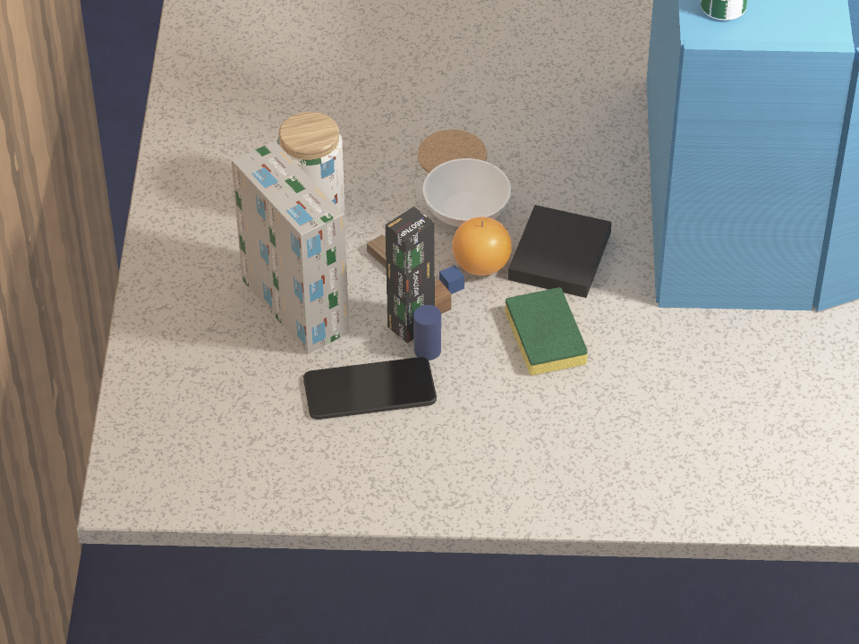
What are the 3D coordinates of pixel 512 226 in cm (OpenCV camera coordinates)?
(10.8, -12.4, 315.4)

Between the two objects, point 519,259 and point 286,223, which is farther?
point 519,259

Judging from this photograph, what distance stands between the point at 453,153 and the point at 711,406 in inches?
21.31

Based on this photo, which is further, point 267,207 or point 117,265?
point 117,265

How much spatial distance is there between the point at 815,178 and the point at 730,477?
14.57 inches

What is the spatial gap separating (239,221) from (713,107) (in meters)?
0.613

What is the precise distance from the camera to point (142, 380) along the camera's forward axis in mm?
2978

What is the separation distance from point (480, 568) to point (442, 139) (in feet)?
2.537

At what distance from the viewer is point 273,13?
135.50 inches

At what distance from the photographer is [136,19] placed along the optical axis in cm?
458.2

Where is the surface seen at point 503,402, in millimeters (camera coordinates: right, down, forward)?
(90, 99, 2951)

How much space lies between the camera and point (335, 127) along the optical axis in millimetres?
3070

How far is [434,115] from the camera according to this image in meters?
3.298

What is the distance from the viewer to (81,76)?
3.648 metres

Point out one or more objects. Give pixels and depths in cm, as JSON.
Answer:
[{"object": "bowl", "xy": [466, 190], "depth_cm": 319.1}, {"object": "sponge", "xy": [546, 331], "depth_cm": 299.6}]

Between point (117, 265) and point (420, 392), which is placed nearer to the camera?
point (420, 392)

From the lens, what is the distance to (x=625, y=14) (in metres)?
3.438

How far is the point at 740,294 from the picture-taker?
303.5cm
